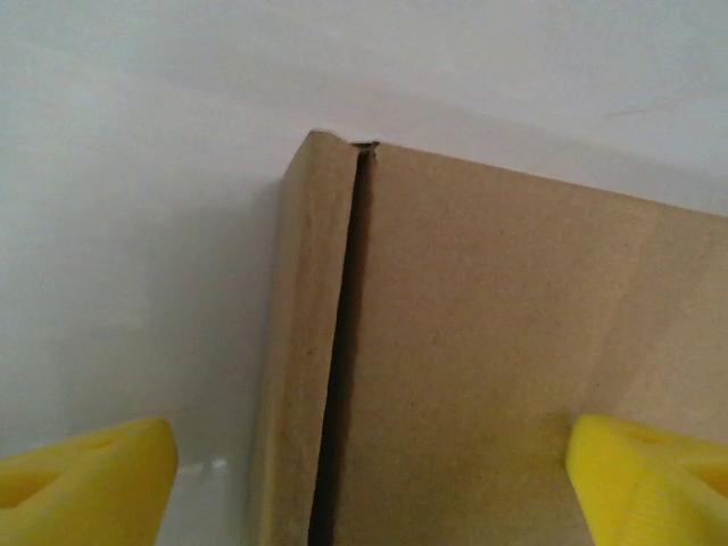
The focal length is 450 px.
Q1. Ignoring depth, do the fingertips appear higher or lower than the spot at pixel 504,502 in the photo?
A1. Higher.

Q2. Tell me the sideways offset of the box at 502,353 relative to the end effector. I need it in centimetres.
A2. Right 2.6cm.

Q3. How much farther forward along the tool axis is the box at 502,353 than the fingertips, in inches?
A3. 0.2in.

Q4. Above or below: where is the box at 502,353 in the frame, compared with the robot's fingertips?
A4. Above.

